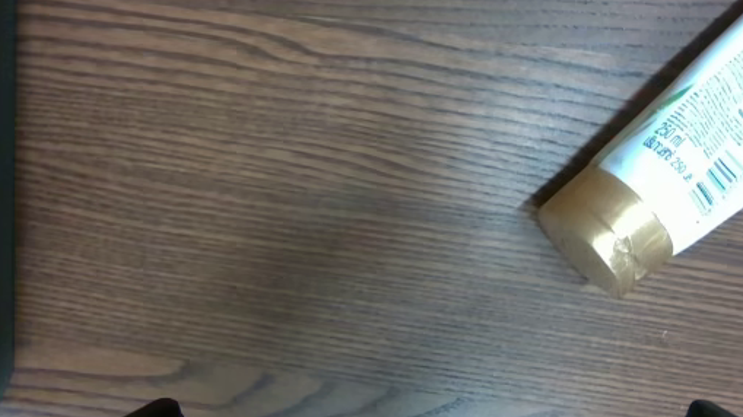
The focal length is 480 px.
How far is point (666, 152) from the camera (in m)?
0.170
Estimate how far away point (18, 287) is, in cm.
22.9
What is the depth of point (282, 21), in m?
0.206
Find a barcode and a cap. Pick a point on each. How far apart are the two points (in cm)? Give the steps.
Barcode: at (710, 191), depth ≈ 16.9 cm
Cap: at (600, 223), depth ≈ 17.2 cm
Gap in the image plane ≈ 4.0 cm
Depth gap = 17.2 − 16.9 = 0.3 cm
Straight-line distance = √(gap in the image plane² + depth gap²) = √(4.0² + 0.3²) = 4.0 cm
